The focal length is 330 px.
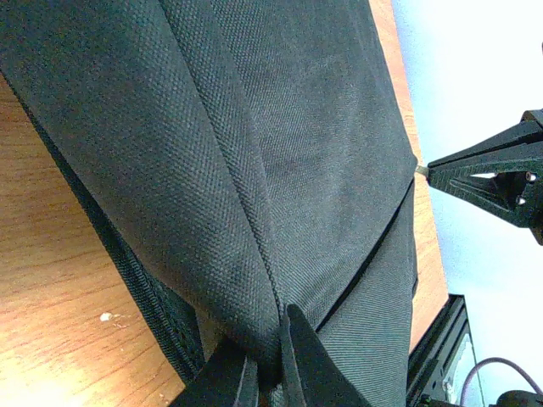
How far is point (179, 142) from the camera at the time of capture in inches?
2.99

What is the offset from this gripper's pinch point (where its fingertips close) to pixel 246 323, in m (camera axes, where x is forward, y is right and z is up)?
(-0.019, -0.006, 0.007)

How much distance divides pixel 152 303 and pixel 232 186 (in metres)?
0.121

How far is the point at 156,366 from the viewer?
175mm

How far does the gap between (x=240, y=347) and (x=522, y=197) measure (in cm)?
26.2

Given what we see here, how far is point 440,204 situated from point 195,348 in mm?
599

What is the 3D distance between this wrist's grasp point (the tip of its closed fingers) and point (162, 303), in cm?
10.0

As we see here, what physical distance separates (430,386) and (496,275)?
28.5 cm

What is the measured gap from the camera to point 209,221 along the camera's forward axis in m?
0.077

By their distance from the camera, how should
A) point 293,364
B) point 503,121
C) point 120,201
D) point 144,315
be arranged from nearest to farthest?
1. point 293,364
2. point 120,201
3. point 144,315
4. point 503,121

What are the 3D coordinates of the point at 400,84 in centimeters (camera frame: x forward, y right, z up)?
(55.2, 22.2, 20.3)

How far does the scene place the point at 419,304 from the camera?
1.538 feet

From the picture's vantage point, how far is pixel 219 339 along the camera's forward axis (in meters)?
0.078

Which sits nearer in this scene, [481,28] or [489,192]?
[489,192]

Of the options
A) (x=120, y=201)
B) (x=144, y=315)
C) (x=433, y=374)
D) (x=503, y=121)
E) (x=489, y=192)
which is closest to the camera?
(x=120, y=201)

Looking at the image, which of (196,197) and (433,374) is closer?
(196,197)

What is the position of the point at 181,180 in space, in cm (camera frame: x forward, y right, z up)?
(7.6, -2.0, 0.6)

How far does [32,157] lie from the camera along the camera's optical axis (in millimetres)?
147

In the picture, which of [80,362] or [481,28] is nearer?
[80,362]

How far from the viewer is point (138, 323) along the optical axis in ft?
0.563

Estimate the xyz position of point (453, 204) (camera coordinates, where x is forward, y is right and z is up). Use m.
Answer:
(0.630, 0.354, 0.001)

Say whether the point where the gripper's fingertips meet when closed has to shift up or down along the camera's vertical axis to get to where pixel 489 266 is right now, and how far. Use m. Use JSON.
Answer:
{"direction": "down", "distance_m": 0.079}

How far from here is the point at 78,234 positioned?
157 millimetres

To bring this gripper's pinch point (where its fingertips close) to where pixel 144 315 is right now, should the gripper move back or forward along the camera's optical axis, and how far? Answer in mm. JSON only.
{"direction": "forward", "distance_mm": 77}

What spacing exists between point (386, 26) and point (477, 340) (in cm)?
60.4

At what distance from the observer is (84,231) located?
0.159m
